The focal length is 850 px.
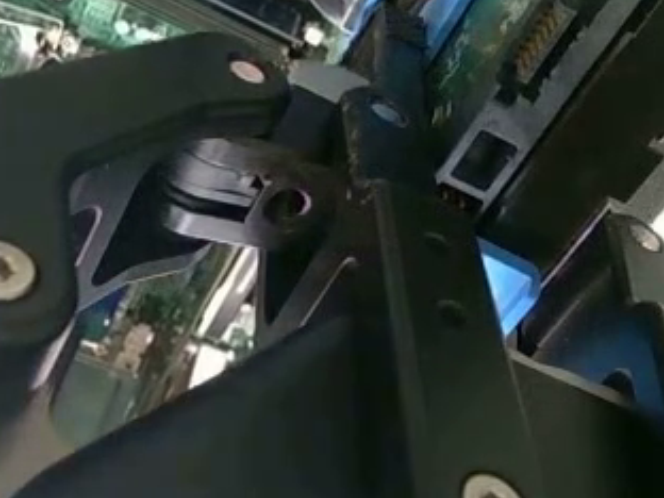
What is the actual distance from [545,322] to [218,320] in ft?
0.91

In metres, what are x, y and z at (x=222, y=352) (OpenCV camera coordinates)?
(-0.061, 0.057, 0.496)

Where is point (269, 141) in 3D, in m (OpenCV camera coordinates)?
(-0.008, -0.014, 0.109)

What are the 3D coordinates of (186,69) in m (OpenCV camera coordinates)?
(-0.018, -0.022, 0.103)

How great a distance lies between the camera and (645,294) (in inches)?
4.26

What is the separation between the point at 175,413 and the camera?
0.07m

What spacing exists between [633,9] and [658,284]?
37 mm

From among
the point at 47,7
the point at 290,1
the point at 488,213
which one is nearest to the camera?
the point at 488,213

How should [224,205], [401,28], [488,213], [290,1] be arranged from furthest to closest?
[290,1] > [401,28] > [488,213] > [224,205]

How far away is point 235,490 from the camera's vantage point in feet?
0.22

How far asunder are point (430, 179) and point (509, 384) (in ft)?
0.13

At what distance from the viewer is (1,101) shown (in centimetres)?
8.5

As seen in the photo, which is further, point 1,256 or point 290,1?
point 290,1

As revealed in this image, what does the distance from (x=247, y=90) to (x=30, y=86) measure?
2.6 centimetres

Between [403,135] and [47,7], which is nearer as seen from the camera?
[403,135]

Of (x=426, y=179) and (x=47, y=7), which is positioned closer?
(x=426, y=179)

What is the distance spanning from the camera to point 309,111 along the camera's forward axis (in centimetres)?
11.6

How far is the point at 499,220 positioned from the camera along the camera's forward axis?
4.96 inches

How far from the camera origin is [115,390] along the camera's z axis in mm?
448

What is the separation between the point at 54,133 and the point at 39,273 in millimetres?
19

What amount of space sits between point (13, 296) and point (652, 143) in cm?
8.7

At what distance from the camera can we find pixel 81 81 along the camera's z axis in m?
0.09

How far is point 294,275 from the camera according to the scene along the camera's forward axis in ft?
0.35
